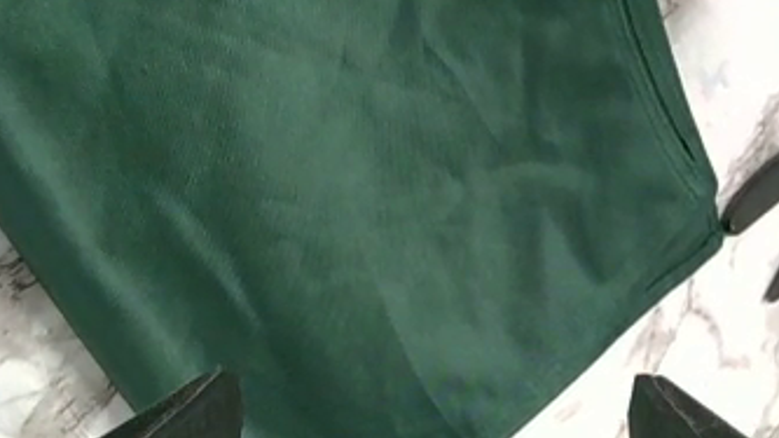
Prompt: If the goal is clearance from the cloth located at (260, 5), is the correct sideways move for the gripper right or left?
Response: right

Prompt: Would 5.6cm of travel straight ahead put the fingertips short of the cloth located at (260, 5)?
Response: yes

